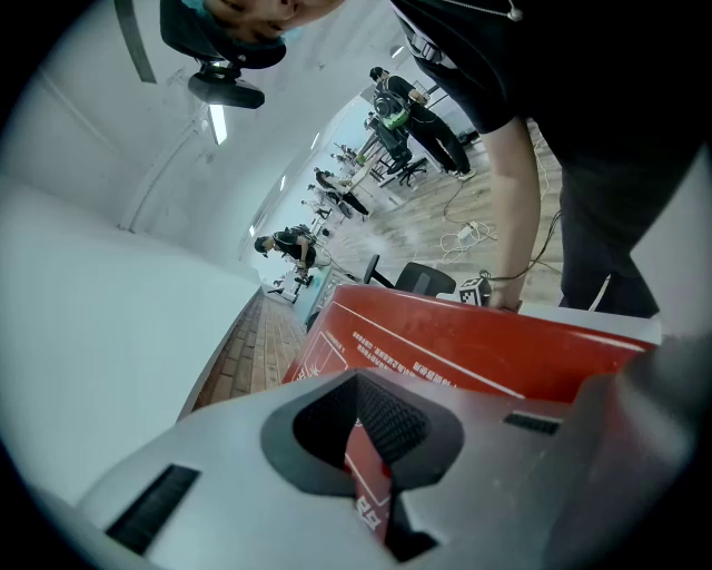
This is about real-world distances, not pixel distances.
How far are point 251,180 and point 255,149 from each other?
1.911 feet

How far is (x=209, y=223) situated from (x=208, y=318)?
3037 mm

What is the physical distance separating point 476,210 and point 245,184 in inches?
144.66

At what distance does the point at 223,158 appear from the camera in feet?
6.334

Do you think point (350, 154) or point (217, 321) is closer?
point (217, 321)

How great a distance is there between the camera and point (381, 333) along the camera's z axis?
4.93 inches

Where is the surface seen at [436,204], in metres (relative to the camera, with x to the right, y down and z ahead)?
(1.159, -1.145, 2.094)

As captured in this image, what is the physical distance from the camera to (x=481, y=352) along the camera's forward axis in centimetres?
6.6

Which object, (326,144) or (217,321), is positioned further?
(326,144)

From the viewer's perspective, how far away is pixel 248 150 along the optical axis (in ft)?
7.216

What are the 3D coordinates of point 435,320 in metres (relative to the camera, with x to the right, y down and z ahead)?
(0.050, 0.021, 0.096)

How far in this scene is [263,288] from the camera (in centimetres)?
290.0

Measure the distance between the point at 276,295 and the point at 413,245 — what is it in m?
2.427

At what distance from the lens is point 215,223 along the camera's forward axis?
2469mm

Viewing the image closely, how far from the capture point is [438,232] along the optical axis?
185.2 cm

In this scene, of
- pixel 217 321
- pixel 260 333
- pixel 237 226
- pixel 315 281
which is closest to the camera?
pixel 217 321

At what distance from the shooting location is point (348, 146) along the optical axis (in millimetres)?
3452

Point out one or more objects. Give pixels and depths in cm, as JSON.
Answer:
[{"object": "red lid", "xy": [478, 351], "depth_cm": 6.7}]
